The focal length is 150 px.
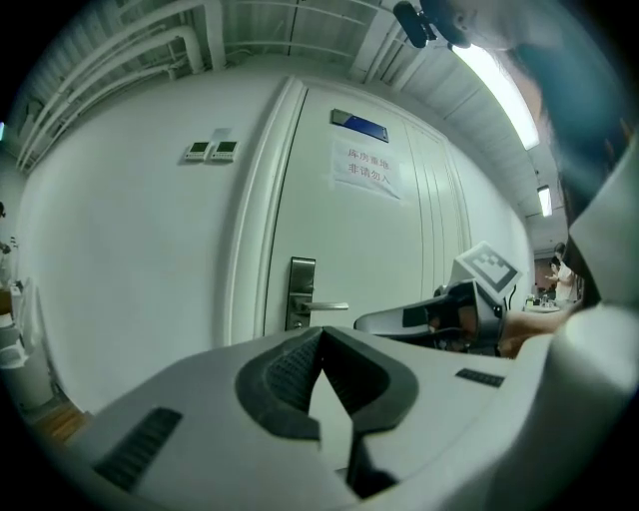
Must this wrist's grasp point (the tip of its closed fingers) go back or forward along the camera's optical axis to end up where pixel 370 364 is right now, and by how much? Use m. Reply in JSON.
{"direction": "back", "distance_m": 0.049}

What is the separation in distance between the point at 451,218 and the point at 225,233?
3.255 feet

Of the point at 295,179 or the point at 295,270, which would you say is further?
the point at 295,179

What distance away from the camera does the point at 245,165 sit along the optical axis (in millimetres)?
418

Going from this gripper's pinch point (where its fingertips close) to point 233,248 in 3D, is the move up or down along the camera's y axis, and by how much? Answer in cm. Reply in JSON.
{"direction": "up", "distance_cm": 7.0}

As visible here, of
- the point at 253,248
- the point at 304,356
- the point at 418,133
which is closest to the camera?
the point at 304,356

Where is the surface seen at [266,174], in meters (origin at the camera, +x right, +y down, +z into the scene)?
(-0.169, -0.249, 0.418)

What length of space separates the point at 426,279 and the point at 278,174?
678 millimetres

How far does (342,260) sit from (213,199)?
442 millimetres

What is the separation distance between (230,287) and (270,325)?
0.492ft

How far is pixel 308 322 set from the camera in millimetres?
401

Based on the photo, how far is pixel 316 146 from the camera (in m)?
0.48

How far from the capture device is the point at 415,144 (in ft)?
2.10

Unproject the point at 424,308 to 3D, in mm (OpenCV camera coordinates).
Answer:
(96, 50, 118)

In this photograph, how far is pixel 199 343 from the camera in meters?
0.33

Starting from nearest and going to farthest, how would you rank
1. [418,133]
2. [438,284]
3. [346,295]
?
[346,295], [438,284], [418,133]

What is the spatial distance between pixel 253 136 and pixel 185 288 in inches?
21.78

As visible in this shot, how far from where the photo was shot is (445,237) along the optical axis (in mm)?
595

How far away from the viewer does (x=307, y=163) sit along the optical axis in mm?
466

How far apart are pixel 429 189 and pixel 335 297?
2.239ft

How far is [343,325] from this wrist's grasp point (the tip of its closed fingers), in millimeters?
368

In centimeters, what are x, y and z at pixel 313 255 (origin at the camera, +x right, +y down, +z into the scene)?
(-2.3, 0.2, 43.6)

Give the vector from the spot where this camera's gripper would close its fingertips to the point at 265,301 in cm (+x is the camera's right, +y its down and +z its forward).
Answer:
(-16.2, 7.8, 28.3)

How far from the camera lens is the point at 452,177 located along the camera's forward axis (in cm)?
69.0

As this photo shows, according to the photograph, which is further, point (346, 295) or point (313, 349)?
point (346, 295)

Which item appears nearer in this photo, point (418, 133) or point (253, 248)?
point (253, 248)

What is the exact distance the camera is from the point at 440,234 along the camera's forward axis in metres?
0.59
